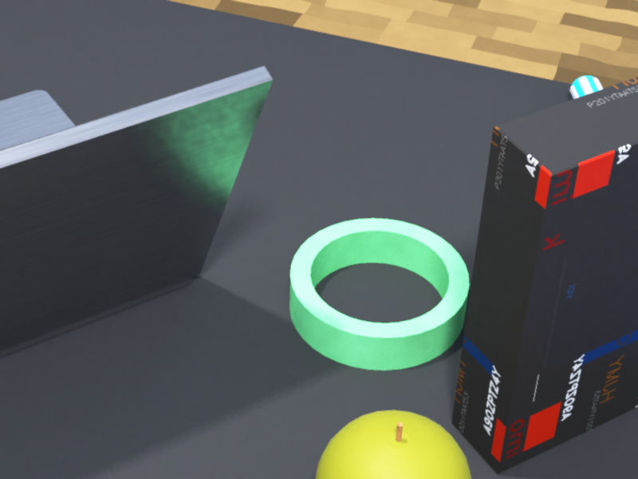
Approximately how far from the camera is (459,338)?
0.751 metres

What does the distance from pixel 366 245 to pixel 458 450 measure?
0.196 meters

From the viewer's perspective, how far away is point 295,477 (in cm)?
67.2

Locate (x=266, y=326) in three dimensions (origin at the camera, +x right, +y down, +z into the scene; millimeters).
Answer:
(-29, 47, 753)

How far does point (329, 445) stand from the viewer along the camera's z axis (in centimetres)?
62.4

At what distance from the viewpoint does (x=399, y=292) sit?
77.8 cm

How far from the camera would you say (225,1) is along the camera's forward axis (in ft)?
8.239

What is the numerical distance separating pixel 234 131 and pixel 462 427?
0.190 metres

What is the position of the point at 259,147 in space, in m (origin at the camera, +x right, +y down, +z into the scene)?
(-0.038, -0.059, 0.878)

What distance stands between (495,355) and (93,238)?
0.654ft

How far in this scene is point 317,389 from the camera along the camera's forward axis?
71.8cm

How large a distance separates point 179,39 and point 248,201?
0.621ft

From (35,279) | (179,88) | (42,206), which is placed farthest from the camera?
(179,88)

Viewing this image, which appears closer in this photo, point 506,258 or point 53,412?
point 506,258

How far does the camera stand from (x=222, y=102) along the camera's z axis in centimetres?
61.0

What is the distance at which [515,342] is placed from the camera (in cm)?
62.3

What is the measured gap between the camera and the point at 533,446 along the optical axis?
2.231 feet

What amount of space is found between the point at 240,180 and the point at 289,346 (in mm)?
148

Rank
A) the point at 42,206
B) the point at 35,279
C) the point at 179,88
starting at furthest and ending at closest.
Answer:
the point at 179,88
the point at 35,279
the point at 42,206

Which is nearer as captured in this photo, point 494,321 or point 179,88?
point 494,321

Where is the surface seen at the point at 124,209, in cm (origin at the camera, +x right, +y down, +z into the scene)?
(-9.2, -1.4, 65.2)

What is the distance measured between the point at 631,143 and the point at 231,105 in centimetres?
17.5

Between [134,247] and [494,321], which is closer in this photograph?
[494,321]
